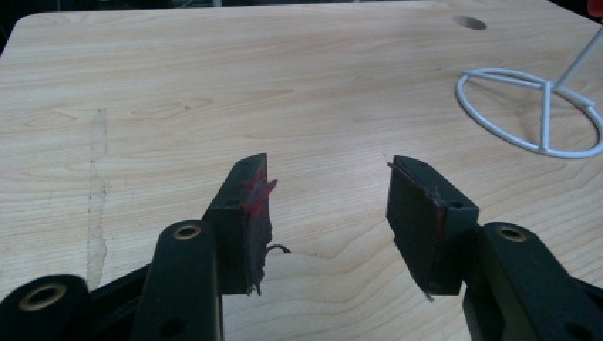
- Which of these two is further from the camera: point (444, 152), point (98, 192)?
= point (444, 152)
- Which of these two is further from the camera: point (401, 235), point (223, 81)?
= point (223, 81)
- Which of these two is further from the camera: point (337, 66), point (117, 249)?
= point (337, 66)
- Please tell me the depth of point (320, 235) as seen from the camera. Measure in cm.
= 18.3
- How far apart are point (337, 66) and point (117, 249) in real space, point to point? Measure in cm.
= 25.7
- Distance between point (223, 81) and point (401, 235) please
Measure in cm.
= 23.1
